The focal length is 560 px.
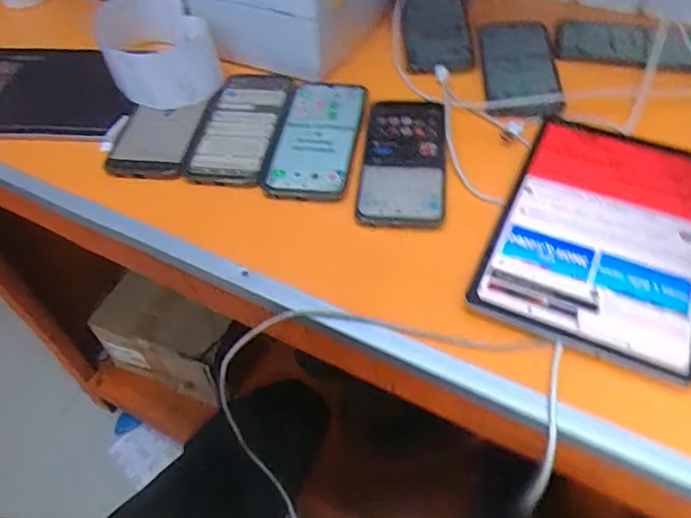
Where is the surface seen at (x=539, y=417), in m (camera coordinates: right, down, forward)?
(0.132, 0.108, 0.382)

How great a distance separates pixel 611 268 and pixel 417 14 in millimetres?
430

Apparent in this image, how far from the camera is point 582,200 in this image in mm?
486

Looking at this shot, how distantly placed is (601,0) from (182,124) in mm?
531

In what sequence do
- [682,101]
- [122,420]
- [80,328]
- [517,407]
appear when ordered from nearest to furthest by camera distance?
[517,407] → [682,101] → [80,328] → [122,420]

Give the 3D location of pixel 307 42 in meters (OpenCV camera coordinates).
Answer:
(-0.041, -0.237, 0.615)

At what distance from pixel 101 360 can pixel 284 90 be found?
2.547 feet

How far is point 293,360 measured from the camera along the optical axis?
32.23 inches

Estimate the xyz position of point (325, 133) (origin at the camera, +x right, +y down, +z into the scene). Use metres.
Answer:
(-0.020, -0.126, 0.562)

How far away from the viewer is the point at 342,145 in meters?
0.55

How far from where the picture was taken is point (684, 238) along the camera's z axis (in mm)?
457

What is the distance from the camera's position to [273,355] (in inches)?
32.25

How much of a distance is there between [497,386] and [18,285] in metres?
0.94

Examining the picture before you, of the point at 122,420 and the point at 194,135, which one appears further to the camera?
the point at 122,420

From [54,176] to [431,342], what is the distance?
15.94 inches

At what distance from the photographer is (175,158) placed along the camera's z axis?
55.5 centimetres

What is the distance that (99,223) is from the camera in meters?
0.51

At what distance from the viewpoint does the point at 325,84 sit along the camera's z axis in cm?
62.0

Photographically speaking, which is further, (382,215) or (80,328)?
(80,328)

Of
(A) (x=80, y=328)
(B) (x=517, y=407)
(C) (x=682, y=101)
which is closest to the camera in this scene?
(B) (x=517, y=407)

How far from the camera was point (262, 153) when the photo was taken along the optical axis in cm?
55.3

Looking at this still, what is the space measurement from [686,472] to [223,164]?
0.45m
